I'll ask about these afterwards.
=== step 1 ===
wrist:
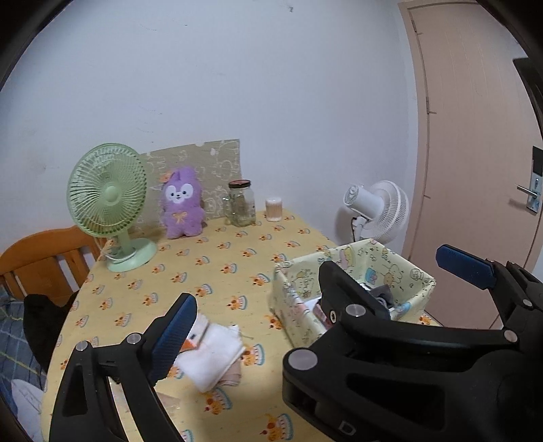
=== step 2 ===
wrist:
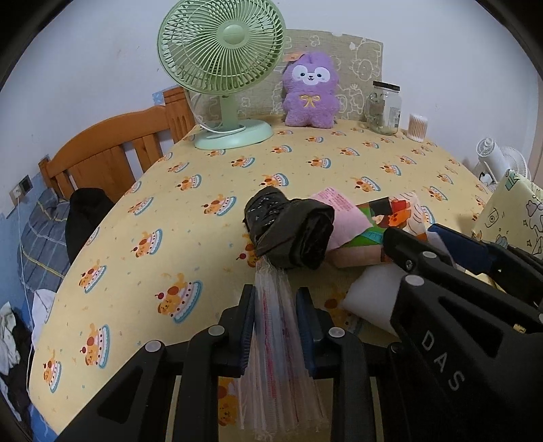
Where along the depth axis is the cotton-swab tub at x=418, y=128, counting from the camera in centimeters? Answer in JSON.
{"estimate_cm": 40.2}
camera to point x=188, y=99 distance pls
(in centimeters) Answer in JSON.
{"estimate_cm": 45.9}
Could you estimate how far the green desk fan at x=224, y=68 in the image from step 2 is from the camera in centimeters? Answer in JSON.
{"estimate_cm": 23.4}
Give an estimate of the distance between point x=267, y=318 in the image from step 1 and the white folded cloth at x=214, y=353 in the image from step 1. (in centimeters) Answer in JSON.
{"estimate_cm": 12.0}
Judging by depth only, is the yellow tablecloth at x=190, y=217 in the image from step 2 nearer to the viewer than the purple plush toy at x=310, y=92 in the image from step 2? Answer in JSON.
{"estimate": true}
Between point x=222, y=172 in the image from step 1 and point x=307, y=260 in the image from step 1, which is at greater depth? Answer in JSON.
{"estimate": "point x=222, y=172 in the image from step 1"}
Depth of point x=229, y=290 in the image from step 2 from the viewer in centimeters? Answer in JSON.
{"estimate_cm": 14.6}
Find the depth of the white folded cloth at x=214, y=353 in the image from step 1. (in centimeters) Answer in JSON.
{"estimate_cm": 22.9}
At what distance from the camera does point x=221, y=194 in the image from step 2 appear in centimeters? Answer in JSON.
{"estimate_cm": 23.9}
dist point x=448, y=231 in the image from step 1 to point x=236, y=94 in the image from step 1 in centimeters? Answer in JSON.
{"estimate_cm": 124.8}
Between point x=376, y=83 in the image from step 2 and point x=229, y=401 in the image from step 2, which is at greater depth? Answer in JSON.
{"estimate": "point x=376, y=83 in the image from step 2"}
